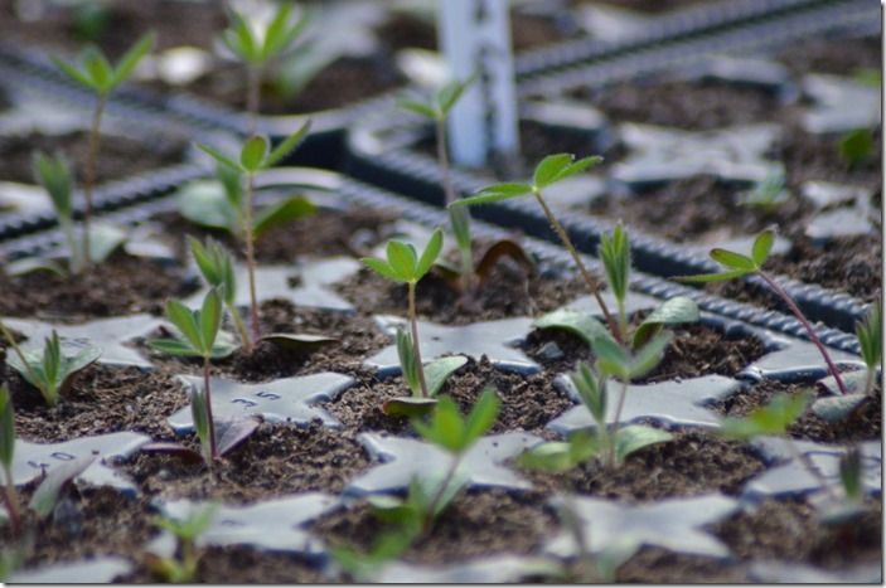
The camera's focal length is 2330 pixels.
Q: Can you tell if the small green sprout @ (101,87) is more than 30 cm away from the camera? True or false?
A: True
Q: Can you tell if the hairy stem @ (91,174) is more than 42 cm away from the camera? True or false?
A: True
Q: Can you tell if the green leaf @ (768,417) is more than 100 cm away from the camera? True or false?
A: False
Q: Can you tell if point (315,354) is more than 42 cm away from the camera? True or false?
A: True
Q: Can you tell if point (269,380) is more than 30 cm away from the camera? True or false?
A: True
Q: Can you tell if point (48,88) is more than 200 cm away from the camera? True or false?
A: False
